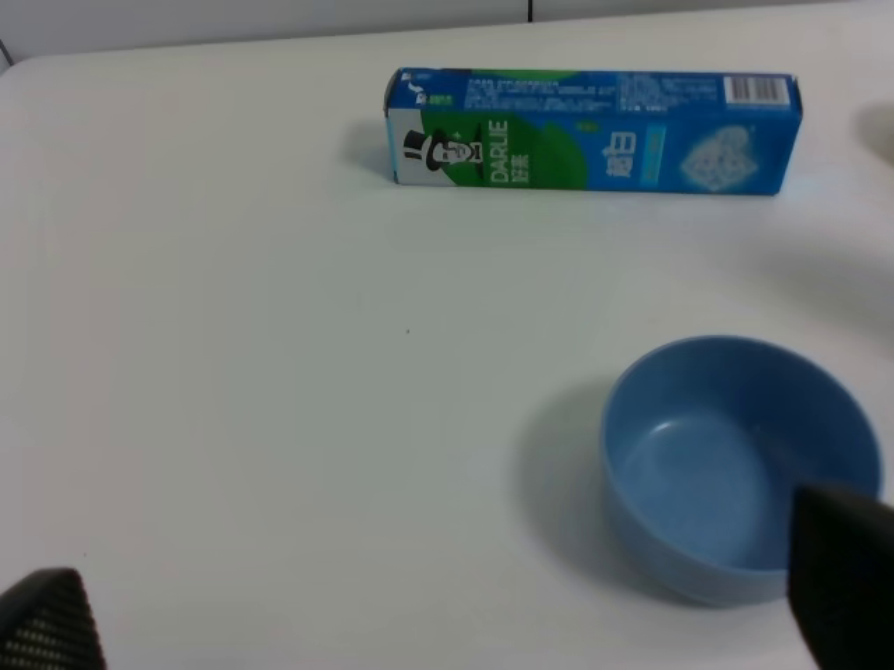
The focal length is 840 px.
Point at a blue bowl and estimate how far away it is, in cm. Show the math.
Location: (739, 469)
Endpoints: (632, 557), (817, 367)
Size in pixels = √((817 - 632)² + (557 - 367)²) = 265 px
Physical size ≈ 11.7 cm
Depth = focal length · physical size / size in pixels = 840 · 11.7 / 265 = 37.1 cm
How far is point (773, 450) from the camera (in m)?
0.40
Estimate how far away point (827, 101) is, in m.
0.57
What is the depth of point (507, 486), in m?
0.40
